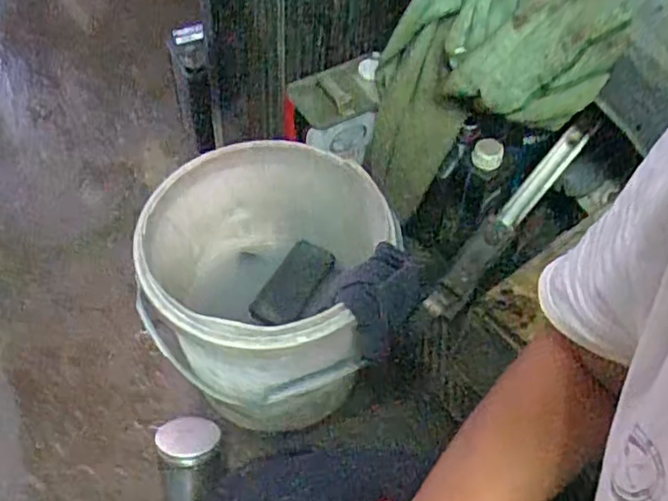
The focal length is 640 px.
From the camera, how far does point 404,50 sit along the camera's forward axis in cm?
84.5

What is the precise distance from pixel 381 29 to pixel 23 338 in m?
0.818

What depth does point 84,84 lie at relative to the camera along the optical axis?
1.328 meters

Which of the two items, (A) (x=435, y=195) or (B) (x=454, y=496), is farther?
(A) (x=435, y=195)

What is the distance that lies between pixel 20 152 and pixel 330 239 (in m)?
0.641

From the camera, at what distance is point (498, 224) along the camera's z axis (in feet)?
3.118

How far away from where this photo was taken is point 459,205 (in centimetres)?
93.5

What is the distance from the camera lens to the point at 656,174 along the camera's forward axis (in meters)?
0.324

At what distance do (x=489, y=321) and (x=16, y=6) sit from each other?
1138 mm

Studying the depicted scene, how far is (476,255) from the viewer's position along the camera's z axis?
0.968 m

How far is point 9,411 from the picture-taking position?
2.950ft

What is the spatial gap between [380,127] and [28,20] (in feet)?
2.653

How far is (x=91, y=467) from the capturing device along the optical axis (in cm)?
86.4

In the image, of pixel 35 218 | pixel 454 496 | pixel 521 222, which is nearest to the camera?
pixel 454 496

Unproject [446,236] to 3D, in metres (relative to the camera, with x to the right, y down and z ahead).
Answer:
(0.165, -0.021, 0.959)

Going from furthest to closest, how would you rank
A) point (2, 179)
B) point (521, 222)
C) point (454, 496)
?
point (2, 179) > point (521, 222) > point (454, 496)

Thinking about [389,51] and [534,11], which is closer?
[534,11]

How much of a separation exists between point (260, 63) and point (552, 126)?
488 mm

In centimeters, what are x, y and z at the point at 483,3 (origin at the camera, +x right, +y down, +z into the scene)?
(17.6, -29.1, 77.1)

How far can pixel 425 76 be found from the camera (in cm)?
83.2

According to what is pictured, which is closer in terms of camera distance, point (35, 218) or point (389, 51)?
point (389, 51)

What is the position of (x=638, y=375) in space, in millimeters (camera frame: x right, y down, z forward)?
(159, 65, 346)

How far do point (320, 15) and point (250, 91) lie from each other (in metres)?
0.203
